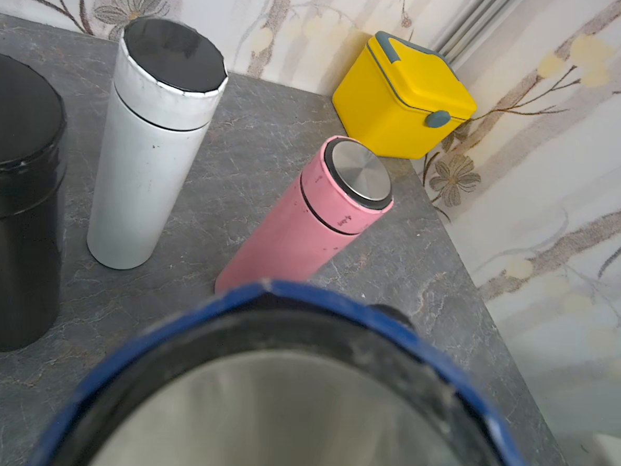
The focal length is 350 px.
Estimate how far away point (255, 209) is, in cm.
47.3
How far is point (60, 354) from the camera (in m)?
0.288
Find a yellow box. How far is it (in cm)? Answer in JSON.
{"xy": [401, 100], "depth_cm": 58.2}
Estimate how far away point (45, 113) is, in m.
0.146
